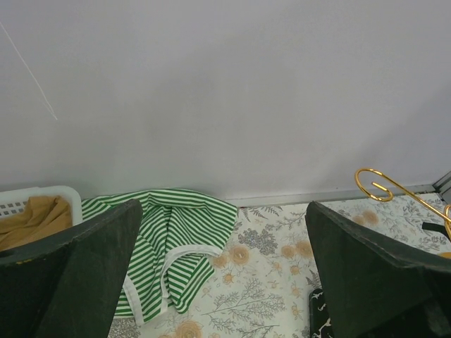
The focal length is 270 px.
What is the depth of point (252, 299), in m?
0.50
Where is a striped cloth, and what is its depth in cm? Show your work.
Pixel: (187, 225)
Endpoints: (153, 190), (186, 310)
Size in pixels = sqrt((186 - 153)^2 + (310 - 190)^2) = 124 px
True size: about 23.3 cm
Distance = focal length * true size / size in pixels = 270 * 23.3 / 124 = 50.7 cm
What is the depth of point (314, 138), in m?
0.54
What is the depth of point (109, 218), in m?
0.11
